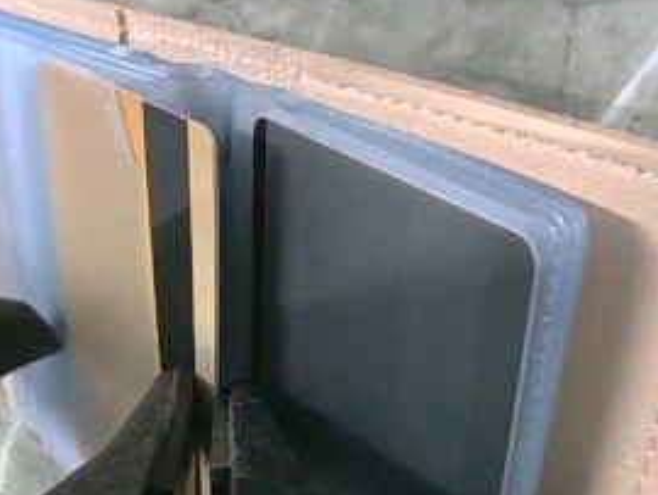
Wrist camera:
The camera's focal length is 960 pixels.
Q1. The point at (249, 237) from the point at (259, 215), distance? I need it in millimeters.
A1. 4 mm.

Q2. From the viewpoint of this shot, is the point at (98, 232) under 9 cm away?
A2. No.

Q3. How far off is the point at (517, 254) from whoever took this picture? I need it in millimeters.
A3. 100 mm.

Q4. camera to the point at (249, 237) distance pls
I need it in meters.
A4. 0.137 m.

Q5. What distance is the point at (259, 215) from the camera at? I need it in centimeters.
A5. 13.5 cm.

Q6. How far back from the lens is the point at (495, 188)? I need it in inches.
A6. 4.0 in.

